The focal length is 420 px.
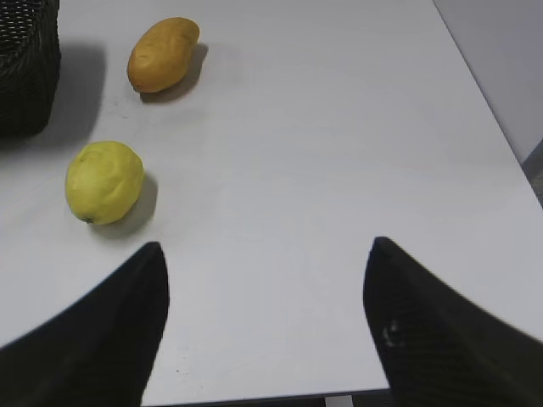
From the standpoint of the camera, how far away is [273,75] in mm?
487

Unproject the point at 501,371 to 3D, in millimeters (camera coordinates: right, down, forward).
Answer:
(33, 27, 61)

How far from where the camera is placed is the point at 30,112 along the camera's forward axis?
41.0 cm

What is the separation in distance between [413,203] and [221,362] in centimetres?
21.4

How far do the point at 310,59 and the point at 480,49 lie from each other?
0.626 ft

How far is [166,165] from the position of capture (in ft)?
1.36

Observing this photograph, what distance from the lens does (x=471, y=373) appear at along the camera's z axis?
64mm

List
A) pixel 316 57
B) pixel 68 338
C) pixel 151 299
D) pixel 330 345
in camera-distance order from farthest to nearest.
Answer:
pixel 316 57 → pixel 330 345 → pixel 151 299 → pixel 68 338

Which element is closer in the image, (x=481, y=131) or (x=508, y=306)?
(x=508, y=306)

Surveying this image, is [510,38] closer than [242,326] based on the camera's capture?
No

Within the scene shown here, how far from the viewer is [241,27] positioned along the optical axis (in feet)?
1.78

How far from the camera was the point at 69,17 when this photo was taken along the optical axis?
0.56 meters

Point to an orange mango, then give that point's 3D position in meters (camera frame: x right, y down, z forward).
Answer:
(163, 54), at (-0.115, -0.140, 0.438)

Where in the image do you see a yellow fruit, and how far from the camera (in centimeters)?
(103, 181), 33.7 centimeters

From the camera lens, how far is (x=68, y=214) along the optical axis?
38.3 cm

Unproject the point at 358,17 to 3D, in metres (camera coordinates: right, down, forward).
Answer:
(0.112, -0.225, 0.551)

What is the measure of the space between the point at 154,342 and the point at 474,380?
7.7 centimetres

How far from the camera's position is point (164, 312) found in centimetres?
11.6

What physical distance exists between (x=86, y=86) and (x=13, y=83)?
0.12 metres
